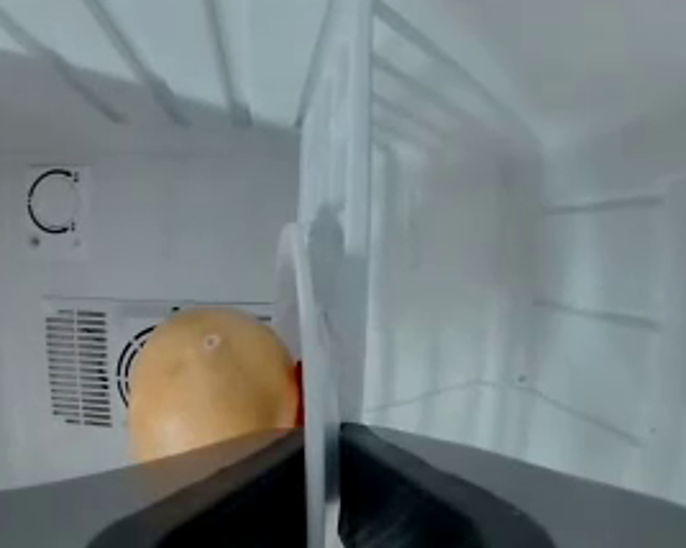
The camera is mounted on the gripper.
Work out how far the food at pixel column 213, row 385 is from the plate at pixel column 318, row 421.
Answer: roughly 3.4 centimeters
What's the depth of the plate at pixel column 318, row 421 in this frame?
Answer: roughly 10.2 centimeters
Is the distance from the camera to the spot at column 236, row 259 smaller than the distance from the camera to the food at pixel column 213, row 385?
Answer: nope
What's the z-distance of the spot at column 479, row 154 from the camera?
Answer: roughly 26.1 centimeters
What's the depth of the spot at column 421, row 29 in this frame?
Answer: roughly 12.0 centimeters
Which is closer: the spot at column 262, row 57, the spot at column 144, row 147?
Answer: the spot at column 262, row 57
How far does the spot at column 11, row 267 lie from the point of view of this shot?
Answer: roughly 22.3 centimeters
